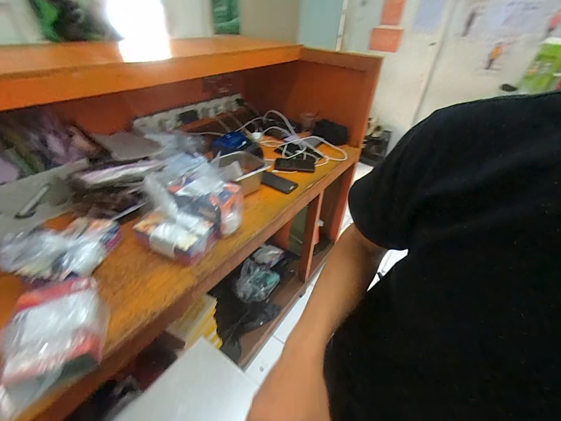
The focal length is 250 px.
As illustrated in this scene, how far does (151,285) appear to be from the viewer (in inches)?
23.27

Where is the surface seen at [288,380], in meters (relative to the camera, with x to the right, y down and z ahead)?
(0.008, 0.176, 0.264)

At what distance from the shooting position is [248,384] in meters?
0.44

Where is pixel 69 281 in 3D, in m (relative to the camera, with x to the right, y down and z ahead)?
(-0.441, 0.148, 0.532)

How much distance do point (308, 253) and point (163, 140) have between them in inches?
40.93

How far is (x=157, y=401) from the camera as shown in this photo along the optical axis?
0.40 meters

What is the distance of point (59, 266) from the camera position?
1.806 feet

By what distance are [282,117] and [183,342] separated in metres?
1.13

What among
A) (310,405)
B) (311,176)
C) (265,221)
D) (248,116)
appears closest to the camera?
(310,405)

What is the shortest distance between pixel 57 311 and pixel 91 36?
1.08 meters

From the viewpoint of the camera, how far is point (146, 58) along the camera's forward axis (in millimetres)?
2181

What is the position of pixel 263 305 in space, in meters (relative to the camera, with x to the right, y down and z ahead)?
(-0.091, 0.501, 1.340)

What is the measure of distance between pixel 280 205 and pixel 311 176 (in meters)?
0.23

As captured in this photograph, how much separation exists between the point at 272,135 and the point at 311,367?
45.41 inches

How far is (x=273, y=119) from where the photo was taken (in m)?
1.38

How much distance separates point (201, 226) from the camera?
2.228 ft

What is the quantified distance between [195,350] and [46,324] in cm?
25.6

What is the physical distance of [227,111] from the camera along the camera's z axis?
1419mm

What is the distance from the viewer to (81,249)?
58.9 cm

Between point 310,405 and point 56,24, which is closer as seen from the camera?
point 310,405

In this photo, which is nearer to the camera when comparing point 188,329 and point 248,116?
point 188,329

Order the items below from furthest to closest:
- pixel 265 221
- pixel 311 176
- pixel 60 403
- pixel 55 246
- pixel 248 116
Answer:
pixel 248 116, pixel 311 176, pixel 265 221, pixel 55 246, pixel 60 403

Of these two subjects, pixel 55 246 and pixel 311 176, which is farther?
pixel 311 176
